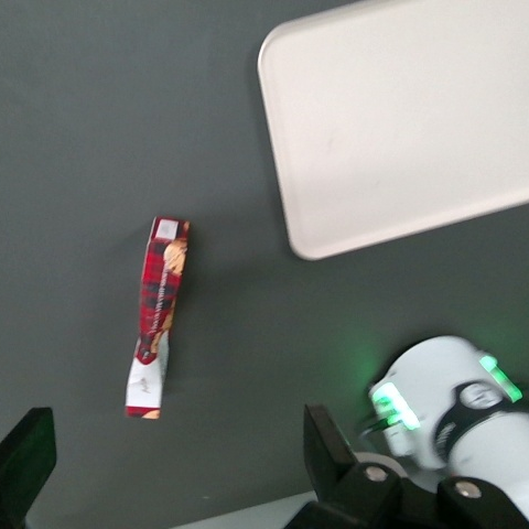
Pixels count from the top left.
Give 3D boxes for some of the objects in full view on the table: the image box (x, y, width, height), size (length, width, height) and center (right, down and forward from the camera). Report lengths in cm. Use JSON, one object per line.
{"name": "red plaid snack box", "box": [126, 217, 64, 202], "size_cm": [23.4, 4.5, 9.2], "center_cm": [-13.2, 6.4, 50.6]}

